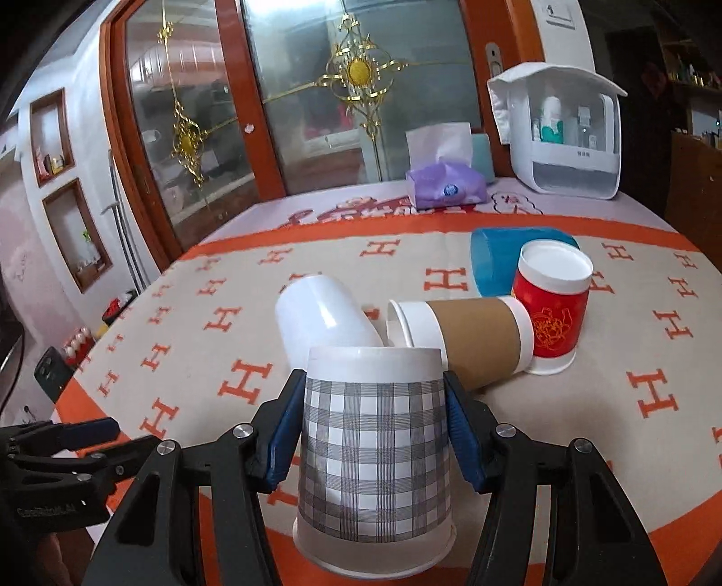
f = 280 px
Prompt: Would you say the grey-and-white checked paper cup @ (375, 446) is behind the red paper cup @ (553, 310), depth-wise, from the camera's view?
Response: no

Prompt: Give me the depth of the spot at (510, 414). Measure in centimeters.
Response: I'd say 15.6 centimeters.

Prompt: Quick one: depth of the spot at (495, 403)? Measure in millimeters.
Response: 165 millimeters, roughly.

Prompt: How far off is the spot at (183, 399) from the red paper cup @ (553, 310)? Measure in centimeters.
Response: I'd say 31.4 centimeters.

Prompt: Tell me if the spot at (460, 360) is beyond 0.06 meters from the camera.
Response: yes

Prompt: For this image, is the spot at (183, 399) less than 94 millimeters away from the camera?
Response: no

